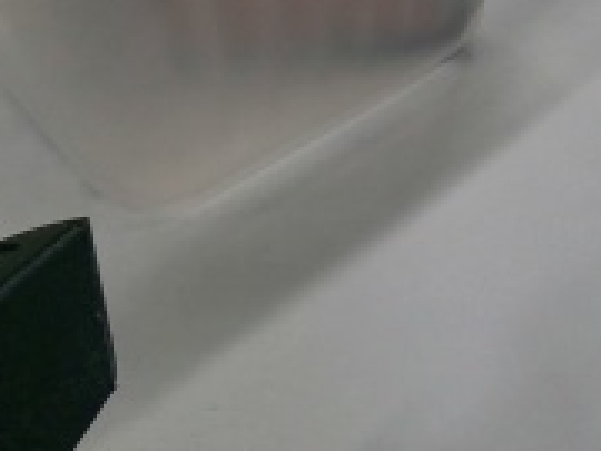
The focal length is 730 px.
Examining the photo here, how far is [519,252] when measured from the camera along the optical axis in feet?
0.584

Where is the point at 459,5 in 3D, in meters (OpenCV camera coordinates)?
(0.046, -0.064, 0.210)

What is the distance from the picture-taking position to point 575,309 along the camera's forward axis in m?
0.165

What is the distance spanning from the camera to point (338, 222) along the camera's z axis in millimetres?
190

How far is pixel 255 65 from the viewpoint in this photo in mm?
175

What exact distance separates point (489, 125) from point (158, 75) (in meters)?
0.097

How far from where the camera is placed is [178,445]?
0.153 m

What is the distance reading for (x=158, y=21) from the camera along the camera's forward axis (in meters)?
0.152

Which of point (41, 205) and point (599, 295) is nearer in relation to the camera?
point (599, 295)

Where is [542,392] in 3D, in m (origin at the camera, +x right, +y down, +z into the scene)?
(0.053, 0.037, 0.152)

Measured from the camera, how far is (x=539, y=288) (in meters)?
0.170

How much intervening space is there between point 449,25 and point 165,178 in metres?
0.094

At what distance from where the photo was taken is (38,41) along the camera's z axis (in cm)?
14.6

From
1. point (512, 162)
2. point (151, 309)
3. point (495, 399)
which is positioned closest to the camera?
point (495, 399)

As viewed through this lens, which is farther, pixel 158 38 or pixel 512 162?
pixel 512 162

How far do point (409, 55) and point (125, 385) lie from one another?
12.0cm

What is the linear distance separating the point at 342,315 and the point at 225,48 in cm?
6.6

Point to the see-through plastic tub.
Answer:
(218, 21)
